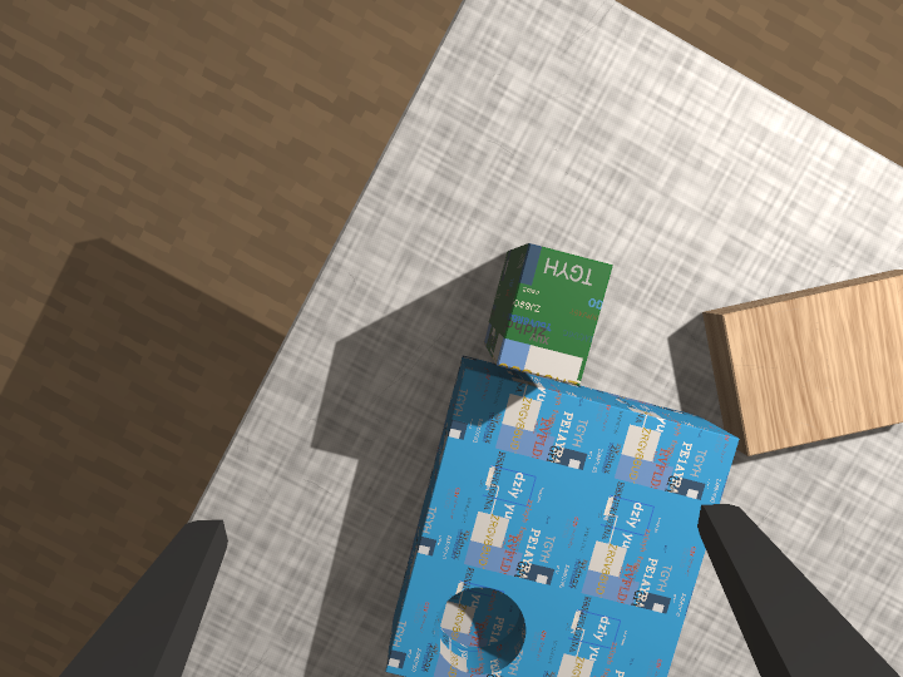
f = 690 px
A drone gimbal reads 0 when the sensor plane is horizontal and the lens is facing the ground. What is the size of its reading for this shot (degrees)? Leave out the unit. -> 5
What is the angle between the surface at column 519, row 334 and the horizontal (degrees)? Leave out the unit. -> 0
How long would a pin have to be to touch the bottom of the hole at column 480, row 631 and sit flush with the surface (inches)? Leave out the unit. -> 1
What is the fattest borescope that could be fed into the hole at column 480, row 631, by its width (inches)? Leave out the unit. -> 2
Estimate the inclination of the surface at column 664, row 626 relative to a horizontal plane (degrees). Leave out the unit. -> 0
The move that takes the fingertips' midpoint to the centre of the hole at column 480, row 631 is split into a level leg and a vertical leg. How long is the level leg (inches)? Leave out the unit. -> 6
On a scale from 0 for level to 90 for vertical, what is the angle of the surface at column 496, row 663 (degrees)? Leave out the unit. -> 89
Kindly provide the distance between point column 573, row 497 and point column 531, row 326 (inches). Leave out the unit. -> 4
